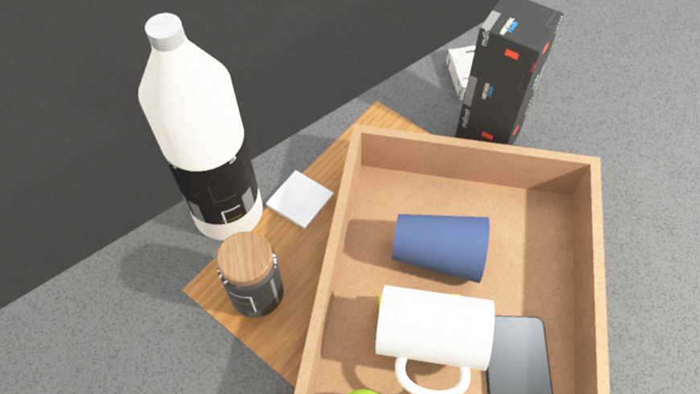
**Question:** I'm trying to tell which is farther from the camera, the box at column 506, row 69 or pixel column 685, row 94. Format: JSON
**Answer:** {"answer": "pixel column 685, row 94"}

**Question:** I'm trying to tell which is farther from the camera, pixel column 584, row 329 or pixel column 253, row 137. Format: JSON
**Answer:** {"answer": "pixel column 253, row 137"}

**Question:** I'm trying to tell which is farther from the camera, the mug at column 435, row 334 or pixel column 499, row 282. Format: JSON
**Answer:** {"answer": "pixel column 499, row 282"}

**Question:** I'm trying to tell which is farther from the camera, the cup at column 443, row 244 or pixel column 193, row 2. Format: JSON
**Answer:** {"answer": "pixel column 193, row 2"}

